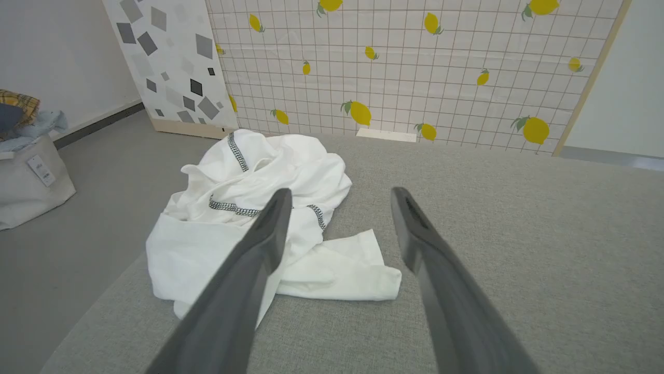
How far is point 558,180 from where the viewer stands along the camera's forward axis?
335mm

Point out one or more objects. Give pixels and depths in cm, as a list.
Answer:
- garment [304, 184]: 27.1 cm

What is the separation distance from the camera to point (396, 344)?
18.9 cm

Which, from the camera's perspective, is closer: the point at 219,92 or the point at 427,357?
the point at 427,357

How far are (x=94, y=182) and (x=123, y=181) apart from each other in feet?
0.464

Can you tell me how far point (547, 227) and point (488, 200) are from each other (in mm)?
63

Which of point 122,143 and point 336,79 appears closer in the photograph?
point 336,79

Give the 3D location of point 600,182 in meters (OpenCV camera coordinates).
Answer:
(0.370, 0.007, 0.331)

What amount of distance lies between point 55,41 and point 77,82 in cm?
20.6

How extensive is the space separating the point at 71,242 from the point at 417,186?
1.070 metres

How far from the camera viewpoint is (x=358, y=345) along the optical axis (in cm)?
19.1

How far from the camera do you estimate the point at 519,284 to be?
0.216 m

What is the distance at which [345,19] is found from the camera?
0.807 metres

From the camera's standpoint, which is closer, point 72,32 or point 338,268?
point 338,268

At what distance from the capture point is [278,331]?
20.4 cm

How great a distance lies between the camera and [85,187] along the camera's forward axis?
101.8 centimetres

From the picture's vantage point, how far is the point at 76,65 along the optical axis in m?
1.260

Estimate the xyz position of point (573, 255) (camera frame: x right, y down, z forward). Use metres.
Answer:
(0.235, 0.076, 0.235)
